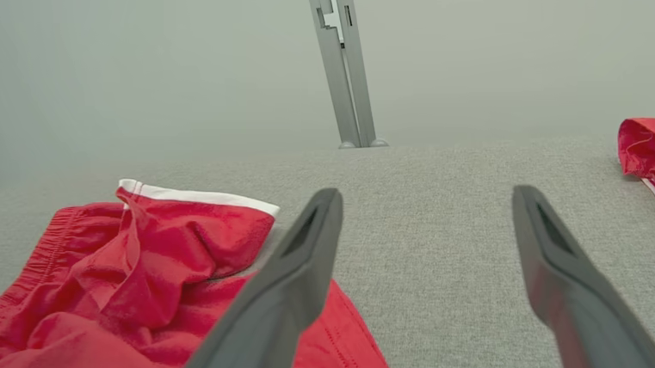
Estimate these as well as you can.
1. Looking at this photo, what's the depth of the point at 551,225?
approx. 3in
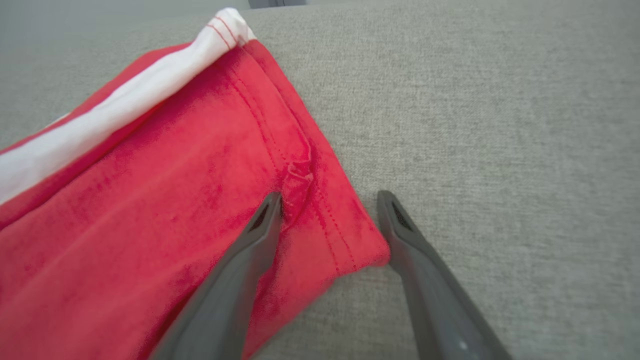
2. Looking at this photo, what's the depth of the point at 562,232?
approx. 3in
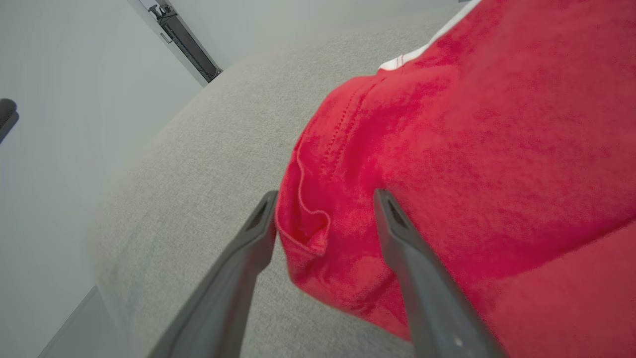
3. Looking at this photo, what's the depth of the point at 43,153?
approx. 24in
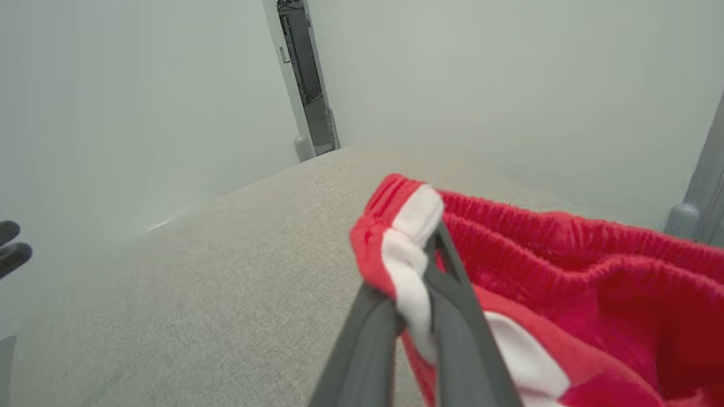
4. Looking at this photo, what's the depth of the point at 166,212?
approx. 33in
